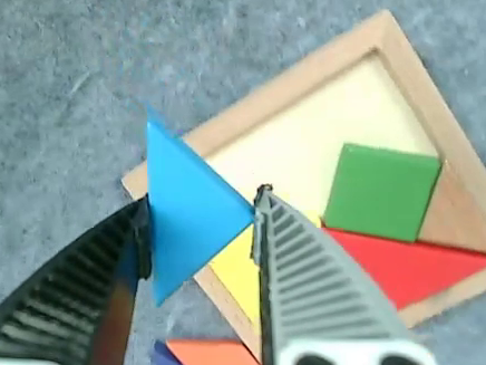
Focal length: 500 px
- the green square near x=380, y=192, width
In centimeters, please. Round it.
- 4 centimeters
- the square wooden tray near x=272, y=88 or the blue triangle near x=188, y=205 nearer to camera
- the blue triangle
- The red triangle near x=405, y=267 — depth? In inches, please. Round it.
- 8 inches
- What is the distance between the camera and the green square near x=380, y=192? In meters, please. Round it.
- 0.19 meters
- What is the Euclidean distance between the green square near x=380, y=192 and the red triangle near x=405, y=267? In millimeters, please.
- 34 millimeters
